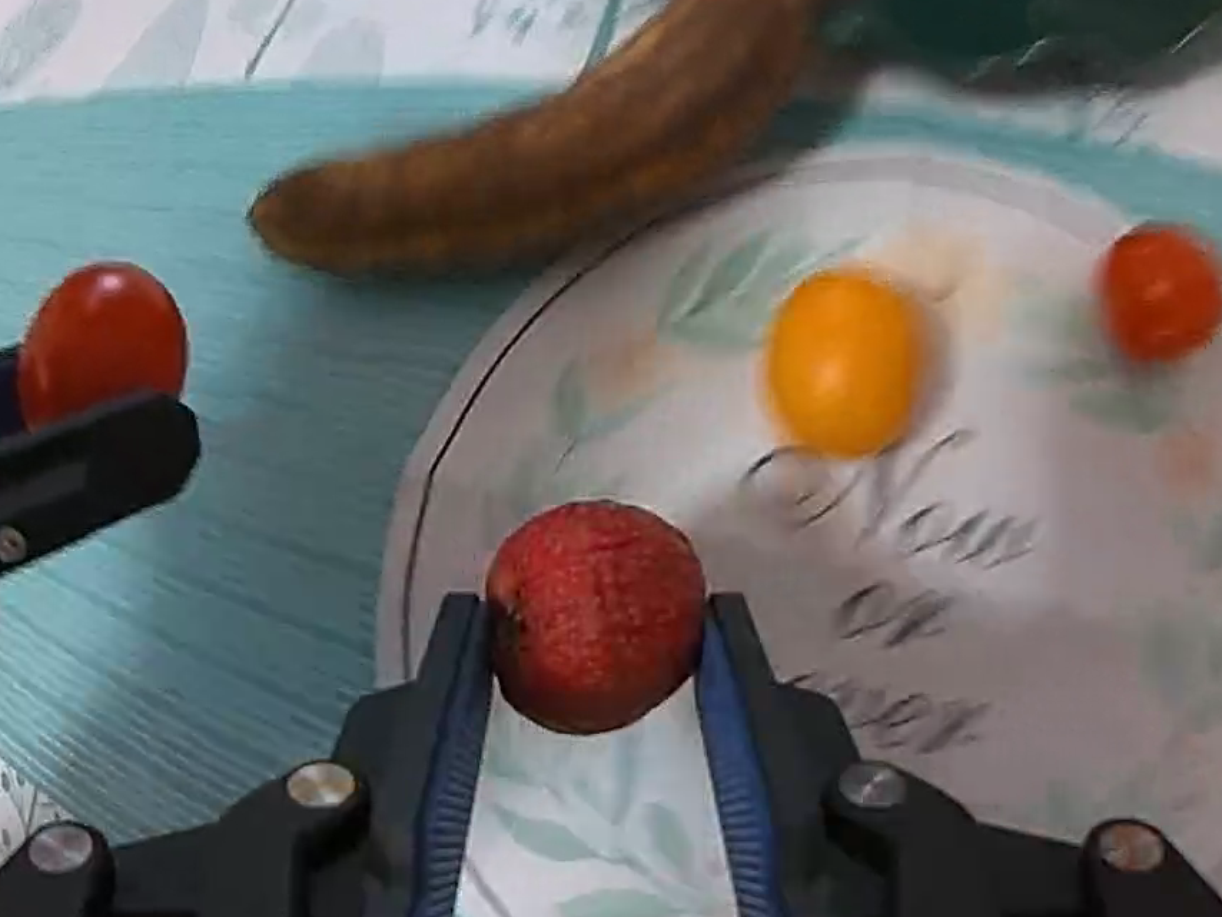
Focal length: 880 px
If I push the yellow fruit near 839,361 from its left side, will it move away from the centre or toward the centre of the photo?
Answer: away from the centre
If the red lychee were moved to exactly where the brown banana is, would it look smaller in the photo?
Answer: yes
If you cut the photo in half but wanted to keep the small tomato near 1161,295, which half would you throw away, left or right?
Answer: left
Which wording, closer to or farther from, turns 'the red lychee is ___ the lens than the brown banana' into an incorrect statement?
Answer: farther from
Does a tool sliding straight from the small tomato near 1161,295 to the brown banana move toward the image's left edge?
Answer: yes
